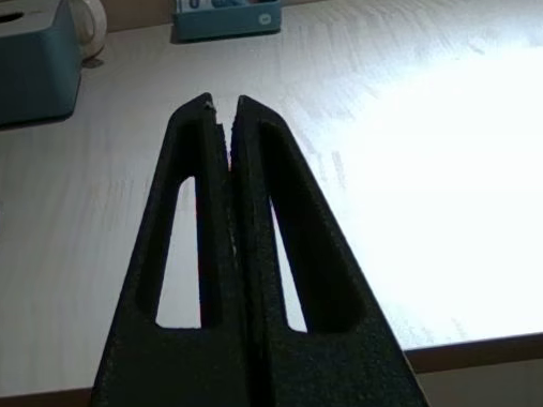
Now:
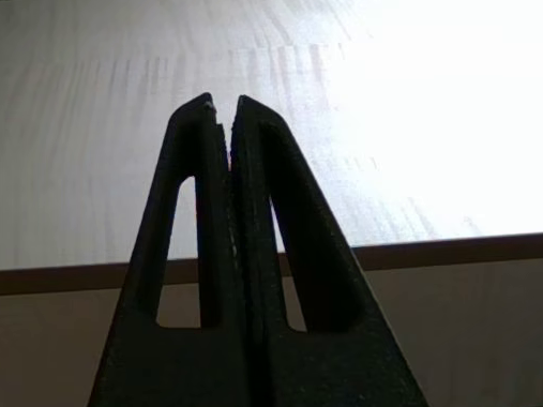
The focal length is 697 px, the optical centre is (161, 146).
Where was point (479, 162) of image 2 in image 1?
[505, 259]
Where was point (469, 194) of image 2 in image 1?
[498, 292]
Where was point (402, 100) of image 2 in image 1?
[425, 201]
